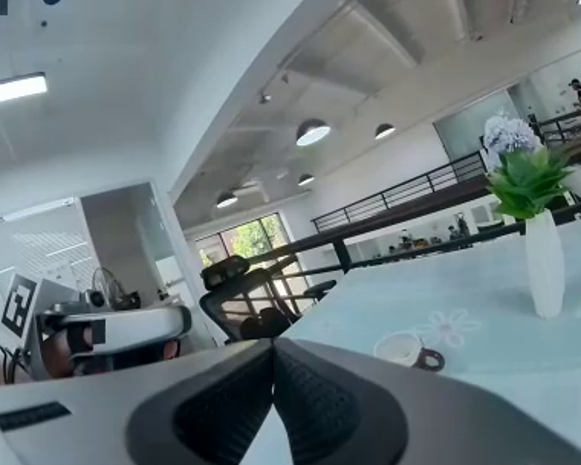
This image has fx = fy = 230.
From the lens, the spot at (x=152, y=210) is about 9 ft away.
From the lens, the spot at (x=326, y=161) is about 24 ft away.
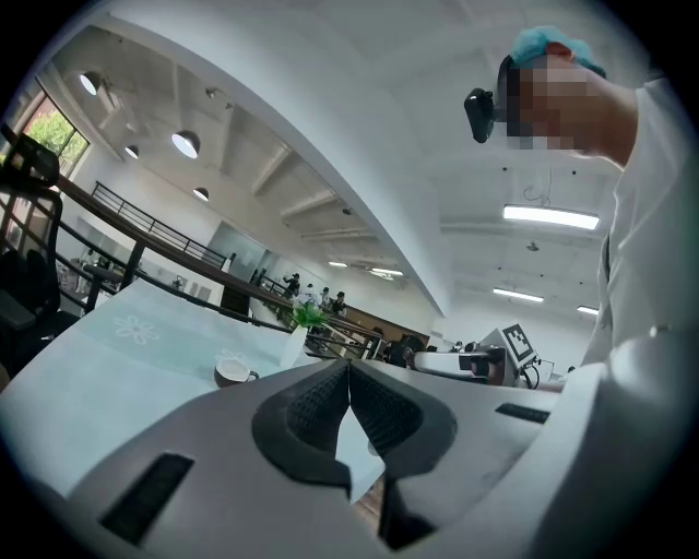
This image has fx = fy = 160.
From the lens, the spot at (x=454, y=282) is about 16 ft away.
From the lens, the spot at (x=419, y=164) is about 7 ft away.
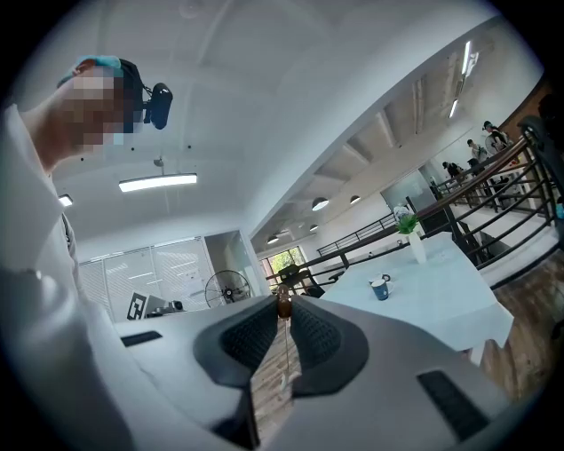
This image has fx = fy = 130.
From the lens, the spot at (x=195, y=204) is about 10 ft away.
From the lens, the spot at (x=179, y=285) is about 7 ft away.
